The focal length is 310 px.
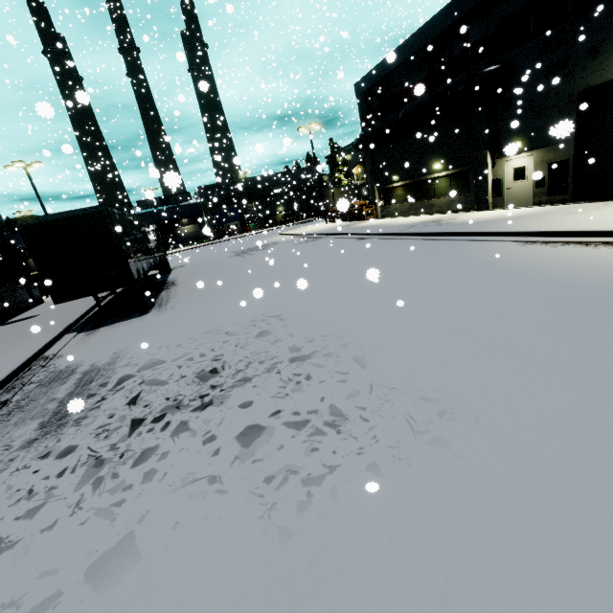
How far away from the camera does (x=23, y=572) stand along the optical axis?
275cm

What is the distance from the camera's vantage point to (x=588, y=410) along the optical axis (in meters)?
3.13

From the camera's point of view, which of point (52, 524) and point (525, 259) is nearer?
point (52, 524)

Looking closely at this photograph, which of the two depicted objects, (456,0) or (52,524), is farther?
(456,0)

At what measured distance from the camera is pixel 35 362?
8.48 m

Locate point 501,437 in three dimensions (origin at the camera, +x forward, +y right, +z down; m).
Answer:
(3.05, 1.94, 1.30)

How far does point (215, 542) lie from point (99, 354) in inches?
289

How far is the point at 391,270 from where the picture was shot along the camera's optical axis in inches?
401

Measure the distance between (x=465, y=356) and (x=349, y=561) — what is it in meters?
3.21

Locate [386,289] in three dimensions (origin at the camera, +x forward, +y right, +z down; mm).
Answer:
(8352, 2179, -457)

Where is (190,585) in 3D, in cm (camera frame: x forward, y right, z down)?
(236, -90, 215)

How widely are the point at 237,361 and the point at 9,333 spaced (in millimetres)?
12264

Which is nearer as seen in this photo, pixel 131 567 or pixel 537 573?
pixel 537 573

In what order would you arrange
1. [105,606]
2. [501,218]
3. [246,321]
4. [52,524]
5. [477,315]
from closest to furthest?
[105,606] → [52,524] → [477,315] → [246,321] → [501,218]

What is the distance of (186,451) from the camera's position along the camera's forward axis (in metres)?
3.83

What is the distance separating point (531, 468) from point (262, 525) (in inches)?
94.5

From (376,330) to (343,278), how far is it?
15.7 feet

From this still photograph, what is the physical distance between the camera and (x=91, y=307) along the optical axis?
14.3 meters

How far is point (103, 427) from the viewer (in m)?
4.75

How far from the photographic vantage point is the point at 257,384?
4.99 metres

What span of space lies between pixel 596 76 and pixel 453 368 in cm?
1605

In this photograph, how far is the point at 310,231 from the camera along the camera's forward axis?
29.5 meters

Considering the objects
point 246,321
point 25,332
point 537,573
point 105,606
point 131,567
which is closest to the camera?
point 537,573
